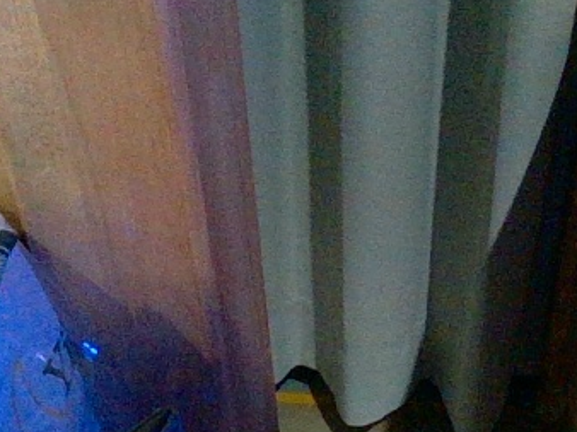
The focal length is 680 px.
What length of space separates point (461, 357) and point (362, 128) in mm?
291

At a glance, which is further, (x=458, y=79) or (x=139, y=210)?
(x=458, y=79)

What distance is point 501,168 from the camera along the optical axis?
634 mm

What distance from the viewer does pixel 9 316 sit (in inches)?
8.92

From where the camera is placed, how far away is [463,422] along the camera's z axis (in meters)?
0.78

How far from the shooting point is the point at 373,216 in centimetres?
68.3

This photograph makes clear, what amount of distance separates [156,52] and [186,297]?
0.09 metres

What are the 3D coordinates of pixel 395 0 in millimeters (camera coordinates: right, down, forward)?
(91, -180, 590)

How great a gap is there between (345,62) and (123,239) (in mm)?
417

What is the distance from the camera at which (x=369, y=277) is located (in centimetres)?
71.5

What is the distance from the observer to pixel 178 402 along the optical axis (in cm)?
28.6

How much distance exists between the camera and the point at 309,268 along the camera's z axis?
30.84 inches

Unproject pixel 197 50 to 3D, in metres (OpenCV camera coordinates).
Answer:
(-0.029, -0.054, 0.238)

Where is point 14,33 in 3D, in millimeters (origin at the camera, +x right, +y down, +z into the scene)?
(-82, -55, 229)

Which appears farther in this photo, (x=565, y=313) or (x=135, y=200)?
(x=565, y=313)

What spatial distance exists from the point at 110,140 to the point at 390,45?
41.5 cm

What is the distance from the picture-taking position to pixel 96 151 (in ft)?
0.80

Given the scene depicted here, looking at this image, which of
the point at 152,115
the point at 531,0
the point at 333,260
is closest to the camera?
the point at 152,115

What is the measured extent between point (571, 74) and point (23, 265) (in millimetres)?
544

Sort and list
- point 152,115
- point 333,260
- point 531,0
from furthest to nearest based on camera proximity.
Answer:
point 333,260 → point 531,0 → point 152,115

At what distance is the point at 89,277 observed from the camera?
10.44 inches

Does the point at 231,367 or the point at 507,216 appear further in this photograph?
the point at 507,216

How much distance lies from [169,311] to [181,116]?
77mm
